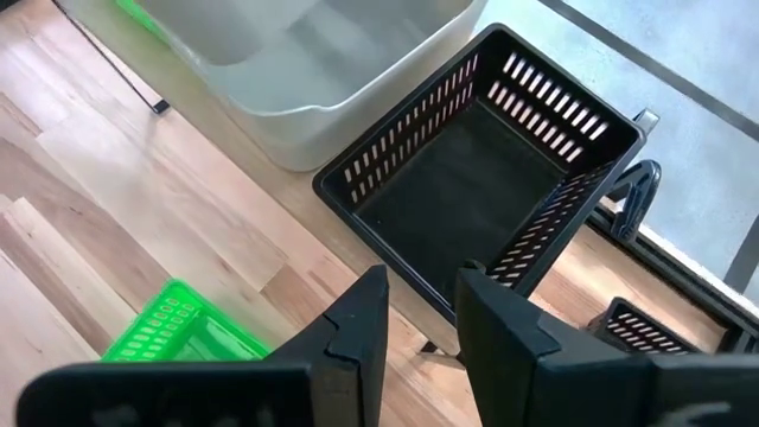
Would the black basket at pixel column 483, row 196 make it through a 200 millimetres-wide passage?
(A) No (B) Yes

B

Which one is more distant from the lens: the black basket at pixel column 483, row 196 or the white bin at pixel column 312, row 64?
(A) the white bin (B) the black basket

A

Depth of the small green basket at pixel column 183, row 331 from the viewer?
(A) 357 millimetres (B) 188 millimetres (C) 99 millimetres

A

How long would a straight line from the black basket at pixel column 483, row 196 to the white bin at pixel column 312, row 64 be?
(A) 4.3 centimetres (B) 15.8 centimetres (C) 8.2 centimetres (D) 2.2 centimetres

B

